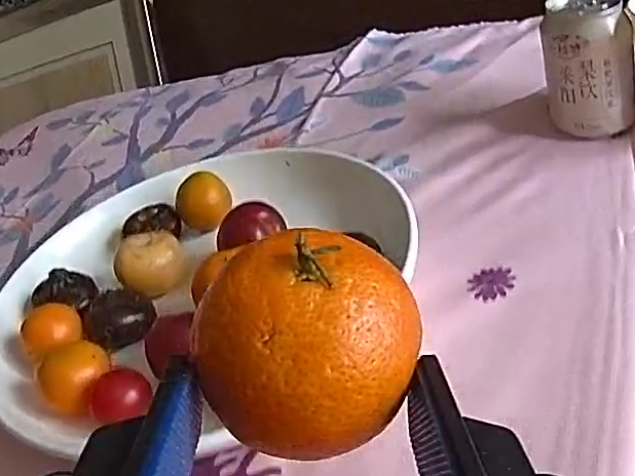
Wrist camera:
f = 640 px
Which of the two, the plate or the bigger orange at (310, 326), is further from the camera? The plate
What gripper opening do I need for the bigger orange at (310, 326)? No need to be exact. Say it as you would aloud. Forty millimetres
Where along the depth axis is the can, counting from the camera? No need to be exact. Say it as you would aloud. Three hundred sixty-one millimetres
